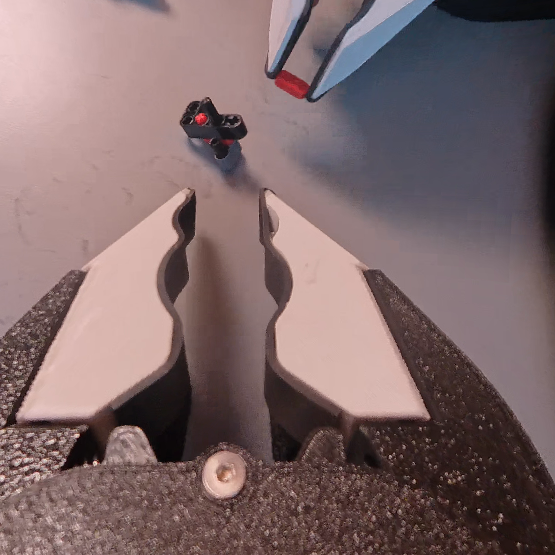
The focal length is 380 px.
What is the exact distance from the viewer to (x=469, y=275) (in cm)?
20.4

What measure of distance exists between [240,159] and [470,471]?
0.145 meters

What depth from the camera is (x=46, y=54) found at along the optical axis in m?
0.148

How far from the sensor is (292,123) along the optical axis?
0.608ft

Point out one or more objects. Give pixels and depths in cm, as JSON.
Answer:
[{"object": "red connector", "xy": [292, 82], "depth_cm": 15.4}]

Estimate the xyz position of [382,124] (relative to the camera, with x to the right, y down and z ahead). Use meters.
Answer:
(0.055, -0.085, 0.205)

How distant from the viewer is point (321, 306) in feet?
0.291

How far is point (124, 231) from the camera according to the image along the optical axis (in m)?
0.148

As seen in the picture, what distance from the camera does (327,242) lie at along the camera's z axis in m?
0.109

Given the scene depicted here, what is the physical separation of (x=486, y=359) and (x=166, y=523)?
185mm

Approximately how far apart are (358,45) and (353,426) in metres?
0.136

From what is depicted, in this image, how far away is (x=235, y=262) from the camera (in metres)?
0.163

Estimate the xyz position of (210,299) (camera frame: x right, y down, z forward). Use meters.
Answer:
(-0.029, 0.008, 0.156)

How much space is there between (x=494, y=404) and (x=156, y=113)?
0.529 feet

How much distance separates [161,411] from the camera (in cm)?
7.2
